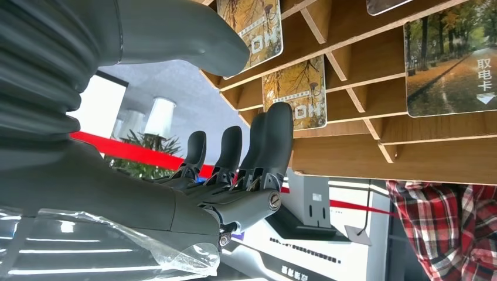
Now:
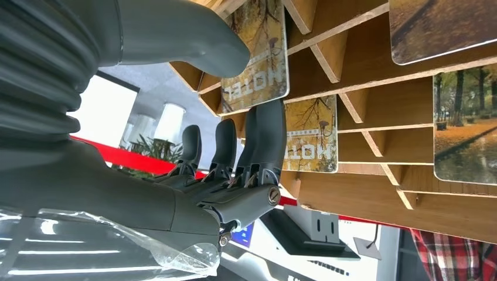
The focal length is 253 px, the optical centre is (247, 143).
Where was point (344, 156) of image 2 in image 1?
[332, 115]
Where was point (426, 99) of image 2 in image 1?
[399, 51]
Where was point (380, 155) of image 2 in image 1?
[363, 110]
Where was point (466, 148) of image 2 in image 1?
[431, 88]
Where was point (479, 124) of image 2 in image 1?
[440, 67]
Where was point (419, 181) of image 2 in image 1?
[396, 134]
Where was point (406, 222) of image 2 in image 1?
[387, 174]
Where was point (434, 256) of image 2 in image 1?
[419, 230]
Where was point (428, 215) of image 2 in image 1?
[406, 166]
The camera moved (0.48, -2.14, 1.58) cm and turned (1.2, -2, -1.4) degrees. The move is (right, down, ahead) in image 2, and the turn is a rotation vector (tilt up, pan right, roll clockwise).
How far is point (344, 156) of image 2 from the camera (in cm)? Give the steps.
In image 1: (332, 115)
Lens distortion: small
With the camera's turn undone = (332, 115) rotated by (-1.2, 2, 1.4) degrees = (342, 122)
Parallax in y = 122 - 156 = -34 px
Pixels from centre = 122 - 143 = -21 px
Depth = (focal length · move down - pixels from centre · move ahead) / parallax = (253 · (-2.14) - (-21) · 1.58) / (-34) = (-541.42 - (-33.18)) / (-34) = -508.24 / (-34) = 14.9 cm
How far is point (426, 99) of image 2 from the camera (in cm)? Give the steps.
In image 1: (399, 51)
Lens distortion: small
With the camera's turn undone = (399, 51) rotated by (-1.2, 2, 1.4) degrees = (412, 59)
Parallax in y = 59 - 99 = -40 px
Pixels from centre = 59 - 143 = -84 px
Depth = (focal length · move down - pixels from centre · move ahead) / parallax = (253 · (-2.14) - (-84) · 1.58) / (-40) = (-541.42 - (-132.72)) / (-40) = -408.7 / (-40) = 10.2 cm
